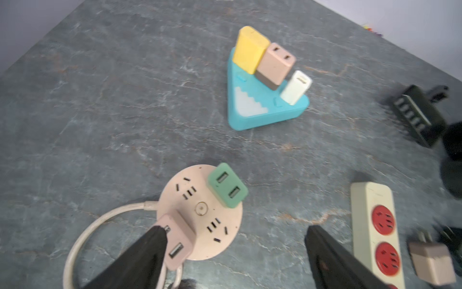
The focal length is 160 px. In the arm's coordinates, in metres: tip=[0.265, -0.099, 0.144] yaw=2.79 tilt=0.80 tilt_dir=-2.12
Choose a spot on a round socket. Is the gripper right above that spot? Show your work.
Round socket: pixel (198, 217)
Where the gripper would land: (215, 215)
Gap right in the picture ≈ -0.020 m
Gap up in the picture ≈ -0.002 m
Picture right, in the arm's axes = (cos(yaw), sin(yaw)) = (cos(2.79), sin(2.79)) = (-0.939, 0.344)
Picture up, in the arm's axes = (-sin(yaw), cos(yaw)) = (-0.344, -0.939)
Move = gap right × picture right + gap up × picture up = -0.020 × (-0.939, 0.344) + (-0.002) × (-0.344, -0.939) = (0.019, -0.005) m
Target = tip + move = (0.265, -0.099) + (0.019, -0.005) = (0.284, -0.104) m
Length of the move = √(0.019² + (-0.005)²) = 0.01965 m
Lined up (within 0.02 m)? 0.01965 < 0.02, so yes
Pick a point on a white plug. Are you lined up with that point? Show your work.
White plug: pixel (294, 87)
Where the gripper would land: (215, 215)
Gap right in the picture ≈ 0.101 m
Gap up in the picture ≈ 0.154 m
Picture right, in the arm's axes = (cos(yaw), sin(yaw)) = (cos(2.79), sin(2.79)) = (-0.939, 0.344)
Picture up, in the arm's axes = (-sin(yaw), cos(yaw)) = (-0.344, -0.939)
Move = gap right × picture right + gap up × picture up = 0.101 × (-0.939, 0.344) + 0.154 × (-0.344, -0.939) = (-0.148, -0.110) m
Target = tip + move = (0.265, -0.099) + (-0.148, -0.110) = (0.117, -0.209) m
Length of the move = √((-0.148)² + (-0.110)²) = 0.184 m
Lined up (within 0.02 m)? 0.184 ≥ 0.02, so no
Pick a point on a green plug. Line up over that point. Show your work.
Green plug: pixel (227, 185)
Where the gripper would land: (215, 215)
Gap right in the picture ≈ 0.006 m
Gap up in the picture ≈ 0.030 m
Picture right, in the arm's axes = (cos(yaw), sin(yaw)) = (cos(2.79), sin(2.79)) = (-0.939, 0.344)
Picture up, in the arm's axes = (-sin(yaw), cos(yaw)) = (-0.344, -0.939)
Move = gap right × picture right + gap up × picture up = 0.006 × (-0.939, 0.344) + 0.030 × (-0.344, -0.939) = (-0.016, -0.026) m
Target = tip + move = (0.265, -0.099) + (-0.016, -0.026) = (0.249, -0.125) m
Length of the move = √((-0.016)² + (-0.026)²) = 0.031 m
Lined up to begin with (within 0.02 m)? 0.031 ≥ 0.02, so no
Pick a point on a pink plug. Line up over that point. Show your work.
Pink plug: pixel (176, 239)
Where the gripper would land: (215, 215)
Gap right in the picture ≈ -0.038 m
Gap up in the picture ≈ -0.014 m
Picture right, in the arm's axes = (cos(yaw), sin(yaw)) = (cos(2.79), sin(2.79)) = (-0.939, 0.344)
Picture up, in the arm's axes = (-sin(yaw), cos(yaw)) = (-0.344, -0.939)
Move = gap right × picture right + gap up × picture up = -0.038 × (-0.939, 0.344) + (-0.014) × (-0.344, -0.939) = (0.040, 0.000) m
Target = tip + move = (0.265, -0.099) + (0.040, 0.000) = (0.305, -0.099) m
Length of the move = √(0.040² + 0.000²) = 0.040 m
Lined up to begin with (within 0.02 m)? 0.040 ≥ 0.02, so no
